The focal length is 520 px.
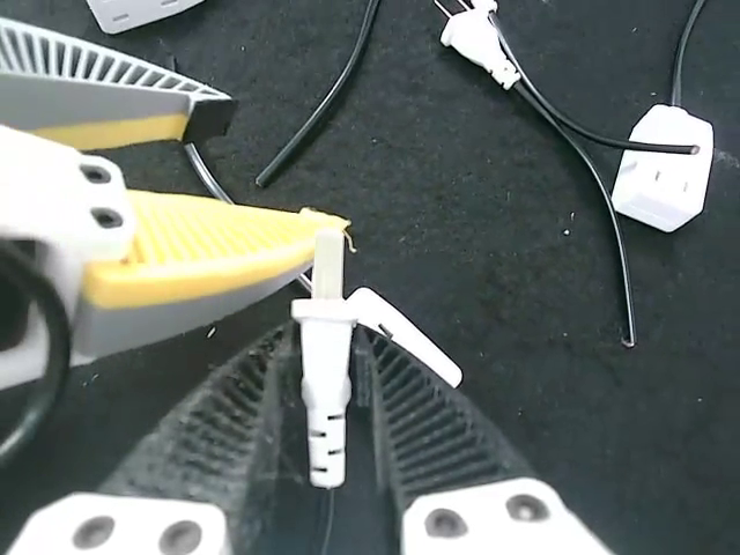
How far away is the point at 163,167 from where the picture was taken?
0.215 meters

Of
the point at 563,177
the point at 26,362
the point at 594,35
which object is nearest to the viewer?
the point at 26,362

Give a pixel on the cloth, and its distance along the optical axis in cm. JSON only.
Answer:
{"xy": [520, 289], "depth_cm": 21.4}

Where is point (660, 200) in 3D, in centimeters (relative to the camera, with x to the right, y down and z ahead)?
(11.8, -2.8, 21.0)

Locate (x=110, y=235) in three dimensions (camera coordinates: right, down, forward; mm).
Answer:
(-41, -6, 86)

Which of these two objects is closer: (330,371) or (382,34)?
(330,371)

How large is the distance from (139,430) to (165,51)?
0.159 metres

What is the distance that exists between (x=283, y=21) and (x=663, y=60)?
18.2cm

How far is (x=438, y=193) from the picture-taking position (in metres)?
0.223

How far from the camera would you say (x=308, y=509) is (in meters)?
0.184

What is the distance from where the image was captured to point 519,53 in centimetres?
24.7

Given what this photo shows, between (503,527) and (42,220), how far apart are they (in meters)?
0.080

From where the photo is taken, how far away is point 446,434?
3.50 inches

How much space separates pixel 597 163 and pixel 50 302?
0.717ft

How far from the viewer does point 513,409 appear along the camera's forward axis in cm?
20.0

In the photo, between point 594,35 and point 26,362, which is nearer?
point 26,362

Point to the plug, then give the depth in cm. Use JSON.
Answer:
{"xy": [323, 382], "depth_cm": 11.5}

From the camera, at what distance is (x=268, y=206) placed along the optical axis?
0.214 m

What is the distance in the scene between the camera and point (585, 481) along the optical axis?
0.195 metres
